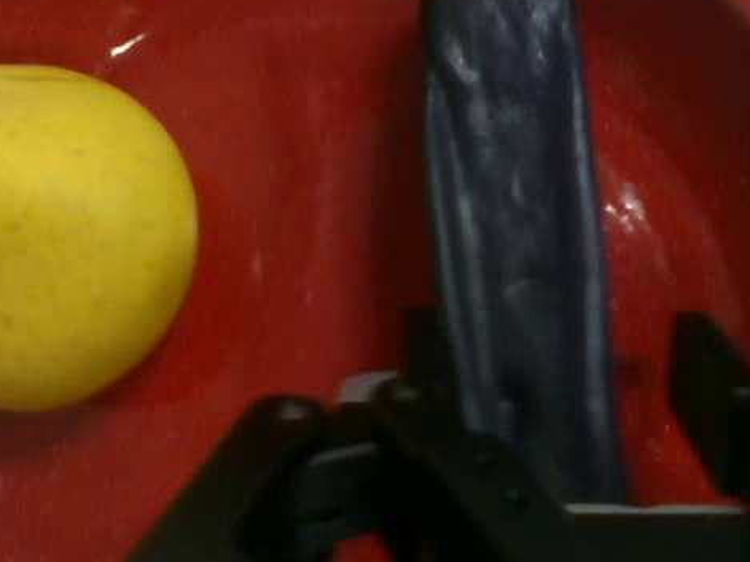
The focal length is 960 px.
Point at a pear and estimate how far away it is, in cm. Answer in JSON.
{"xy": [43, 223], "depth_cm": 17.0}
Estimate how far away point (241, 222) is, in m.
0.23
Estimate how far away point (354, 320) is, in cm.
22.4
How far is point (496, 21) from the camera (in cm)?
19.8
